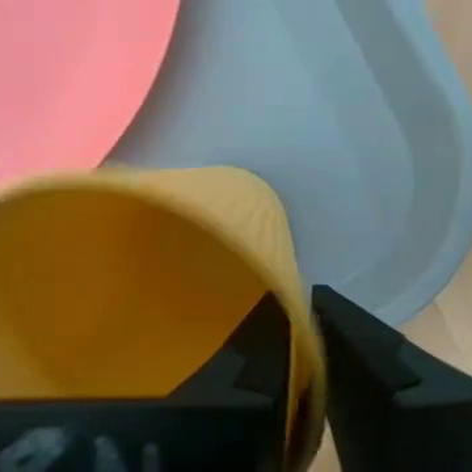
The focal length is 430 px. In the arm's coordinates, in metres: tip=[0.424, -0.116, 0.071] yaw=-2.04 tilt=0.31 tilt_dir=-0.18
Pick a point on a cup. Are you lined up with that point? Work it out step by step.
Cup: pixel (95, 275)
Going straight down, the gripper lands at: (305, 269)
Offset right in the picture ~ -0.061 m
Offset up in the picture ~ 0.006 m
Picture right, in the arm's axes = (cos(yaw), sin(yaw)) = (cos(-2.04), sin(-2.04)) = (-0.452, -0.892)
Picture up, in the arm's axes = (-sin(yaw), cos(yaw)) = (0.892, -0.452)
Move = offset right * picture right + offset up * picture up = -0.061 * (-0.452, -0.892) + 0.006 * (0.892, -0.452) = (0.033, 0.052) m
New position = tip + move = (0.424, -0.116) + (0.033, 0.052) = (0.457, -0.064) m
Length of the move = sqrt(0.033**2 + 0.052**2) = 0.062 m
Lined up (within 0.02 m)? 0.062 >= 0.02, so no
